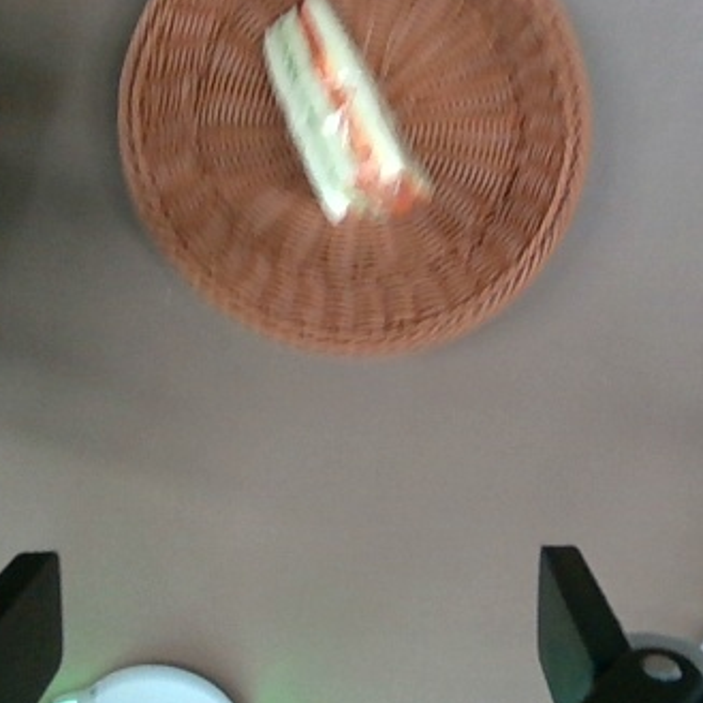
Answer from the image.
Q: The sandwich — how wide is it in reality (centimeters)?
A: 5.6 centimetres.
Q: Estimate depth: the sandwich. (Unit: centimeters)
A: 46.7 centimetres.
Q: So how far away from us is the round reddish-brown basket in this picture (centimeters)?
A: 57.0 centimetres.
